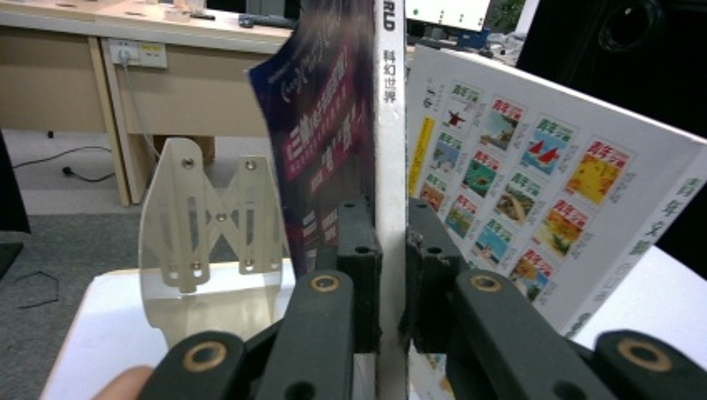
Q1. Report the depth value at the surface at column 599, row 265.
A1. Maybe 0.185 metres.

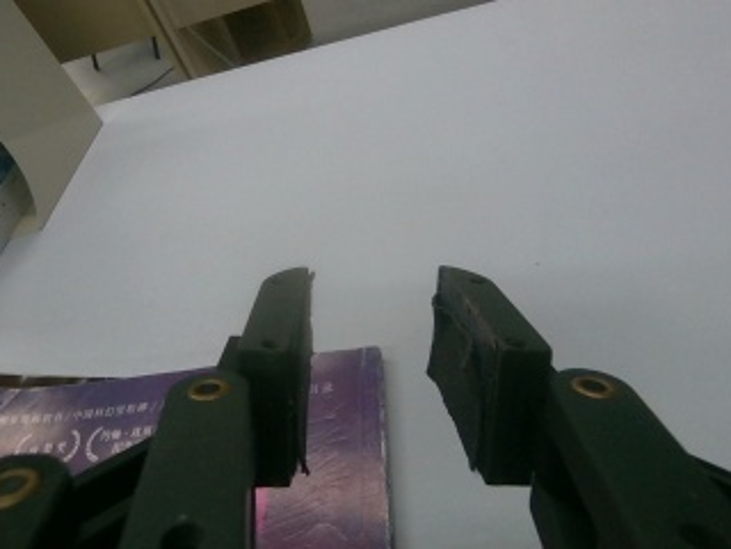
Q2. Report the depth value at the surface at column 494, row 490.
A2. Maybe 0.158 metres.

